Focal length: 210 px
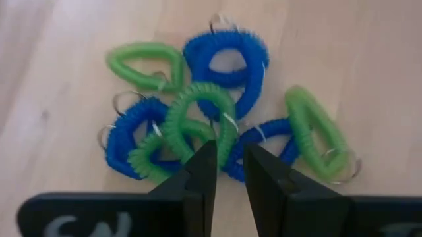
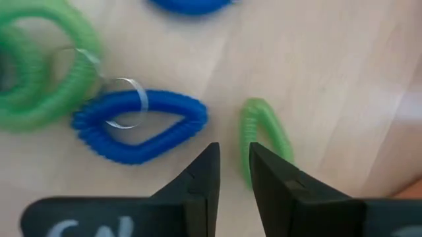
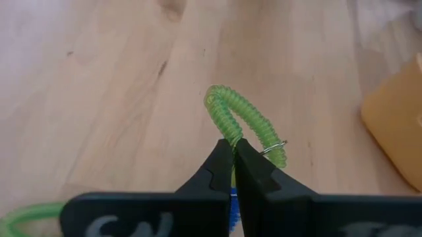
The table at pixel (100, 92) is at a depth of 19 cm.
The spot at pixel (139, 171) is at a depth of 18 cm.
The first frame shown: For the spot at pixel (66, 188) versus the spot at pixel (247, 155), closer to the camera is the spot at pixel (247, 155).
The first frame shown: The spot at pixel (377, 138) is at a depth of 14 cm.
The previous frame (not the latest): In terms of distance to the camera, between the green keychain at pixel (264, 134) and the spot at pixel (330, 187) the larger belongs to the green keychain at pixel (264, 134).
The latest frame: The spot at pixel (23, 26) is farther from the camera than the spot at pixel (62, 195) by 5 cm.
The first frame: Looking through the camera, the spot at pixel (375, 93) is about 14 cm away.
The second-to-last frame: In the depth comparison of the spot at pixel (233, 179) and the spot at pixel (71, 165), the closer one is the spot at pixel (71, 165).
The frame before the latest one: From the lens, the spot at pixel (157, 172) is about 12 cm away.
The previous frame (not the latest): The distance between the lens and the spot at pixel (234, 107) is 13 cm.
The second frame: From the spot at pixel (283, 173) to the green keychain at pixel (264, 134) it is 6 cm.
